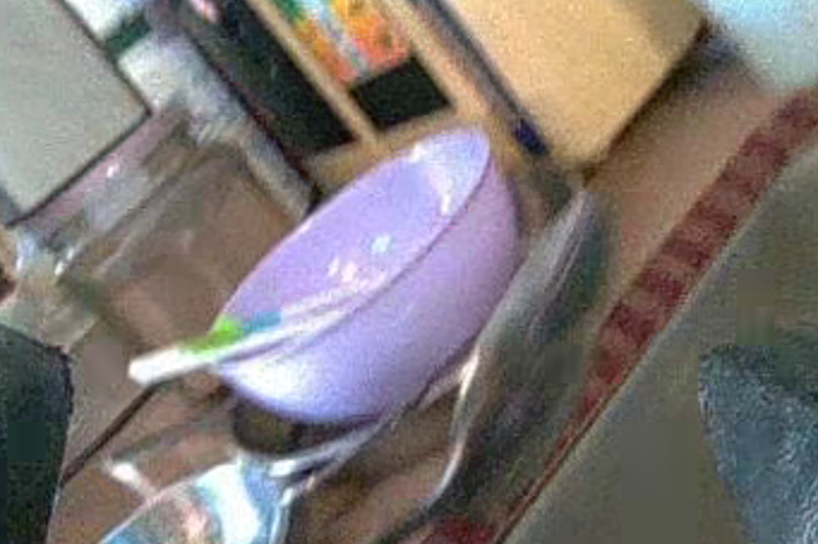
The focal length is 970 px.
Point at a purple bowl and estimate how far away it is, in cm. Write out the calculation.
Location: (449, 272)
Edges: (255, 401), (504, 180)
Size in pixels = sqrt((504 - 255)^2 + (401 - 180)^2) = 333 px
Physical size ≈ 12.4 cm
Depth = focal length * physical size / size in pixels = 970 * 12.4 / 333 = 36.1 cm
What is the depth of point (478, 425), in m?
0.33
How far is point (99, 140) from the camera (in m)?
0.51
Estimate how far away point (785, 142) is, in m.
0.36
